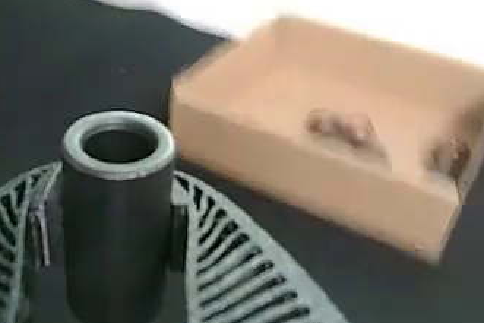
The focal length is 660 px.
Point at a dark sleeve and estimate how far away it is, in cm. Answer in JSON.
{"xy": [117, 241], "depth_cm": 11.3}
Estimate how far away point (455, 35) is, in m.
0.445
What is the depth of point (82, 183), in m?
0.109
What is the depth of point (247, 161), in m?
0.360
